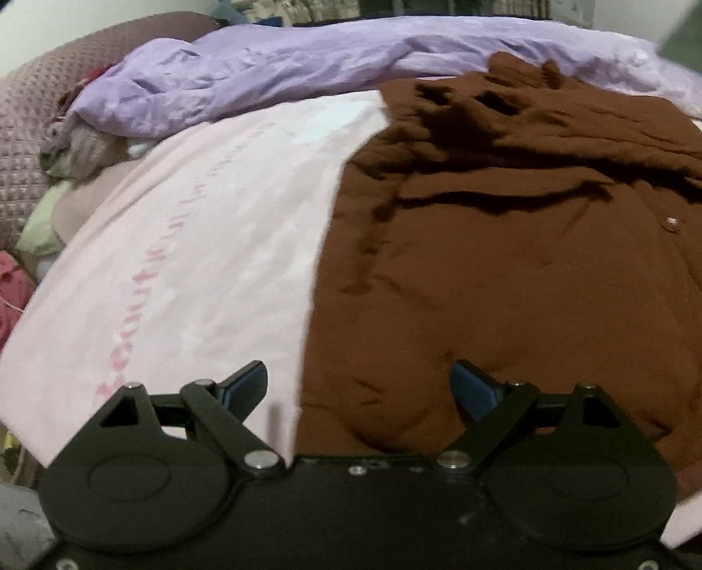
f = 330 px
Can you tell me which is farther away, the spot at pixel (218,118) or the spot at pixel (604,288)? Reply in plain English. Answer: Of the pair the spot at pixel (218,118) and the spot at pixel (604,288), the one farther out is the spot at pixel (218,118).
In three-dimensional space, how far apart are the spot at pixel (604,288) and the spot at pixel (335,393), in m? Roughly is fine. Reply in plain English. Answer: The spot at pixel (604,288) and the spot at pixel (335,393) are 0.15 m apart.
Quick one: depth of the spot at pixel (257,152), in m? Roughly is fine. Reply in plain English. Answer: From where the picture was taken, the spot at pixel (257,152) is about 0.38 m away.
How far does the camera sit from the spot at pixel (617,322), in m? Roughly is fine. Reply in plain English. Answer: The spot at pixel (617,322) lies at roughly 0.13 m from the camera.
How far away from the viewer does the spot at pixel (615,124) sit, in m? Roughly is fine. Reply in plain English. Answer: Seen from the camera, the spot at pixel (615,124) lies at a depth of 0.22 m.
